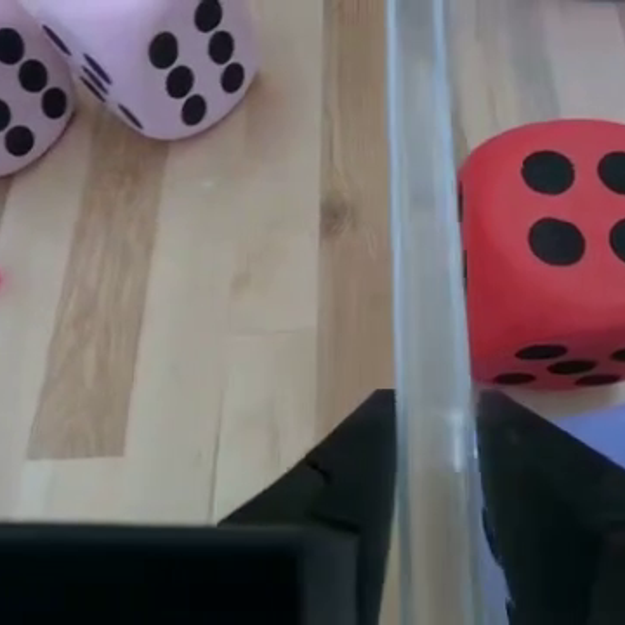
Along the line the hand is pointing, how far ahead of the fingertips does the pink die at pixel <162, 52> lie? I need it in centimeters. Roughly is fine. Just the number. 19
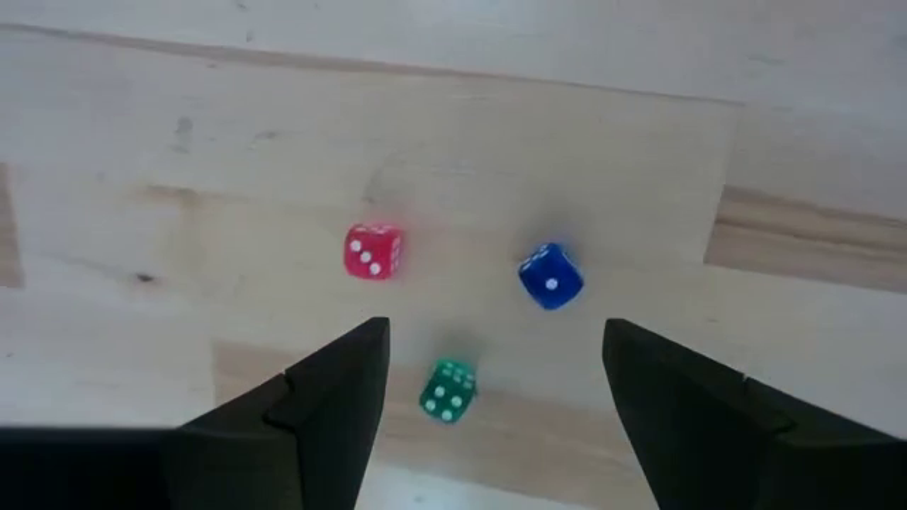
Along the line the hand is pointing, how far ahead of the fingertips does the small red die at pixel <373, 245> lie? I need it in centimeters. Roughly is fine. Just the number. 3
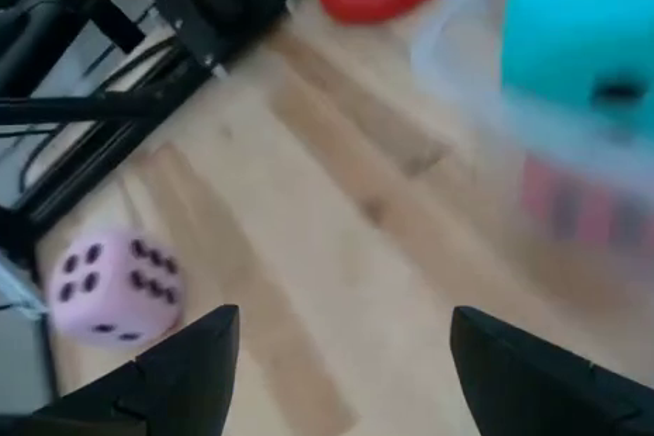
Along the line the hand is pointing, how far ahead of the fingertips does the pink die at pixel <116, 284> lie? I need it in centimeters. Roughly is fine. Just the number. 21
